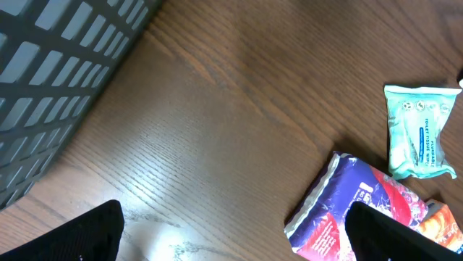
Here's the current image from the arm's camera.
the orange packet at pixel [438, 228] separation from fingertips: 356 millimeters.
